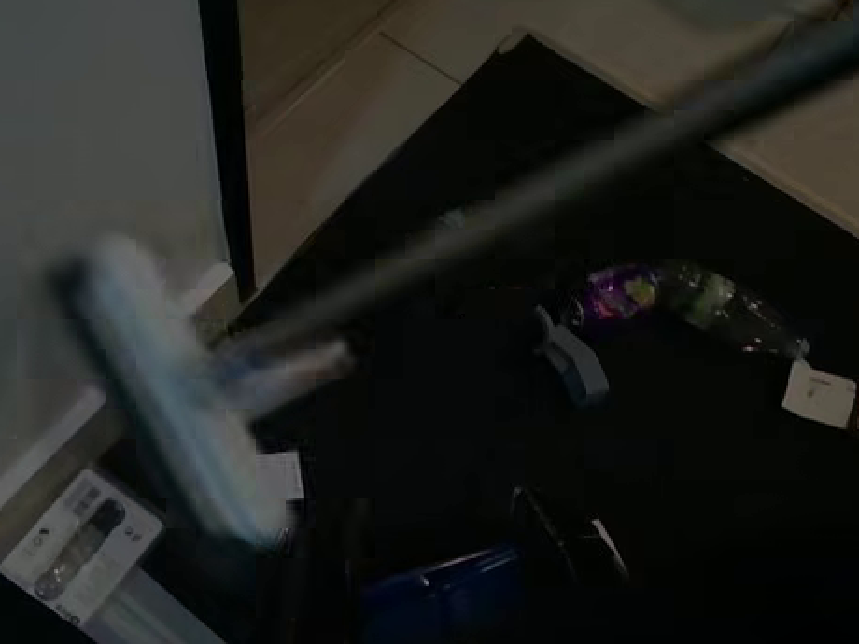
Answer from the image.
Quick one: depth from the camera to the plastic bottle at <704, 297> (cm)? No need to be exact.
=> I'd estimate 77 cm.
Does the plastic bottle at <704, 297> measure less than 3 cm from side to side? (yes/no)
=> no
